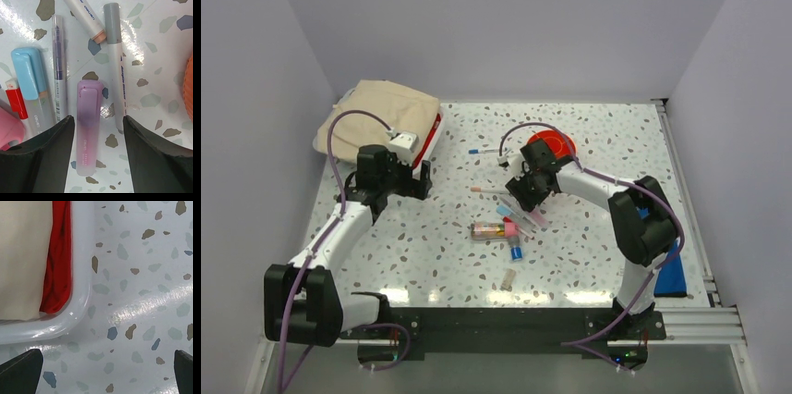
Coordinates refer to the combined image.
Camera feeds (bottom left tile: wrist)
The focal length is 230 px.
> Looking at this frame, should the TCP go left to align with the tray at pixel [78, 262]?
Yes
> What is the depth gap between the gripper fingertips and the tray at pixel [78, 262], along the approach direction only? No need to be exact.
Something like 7 centimeters.
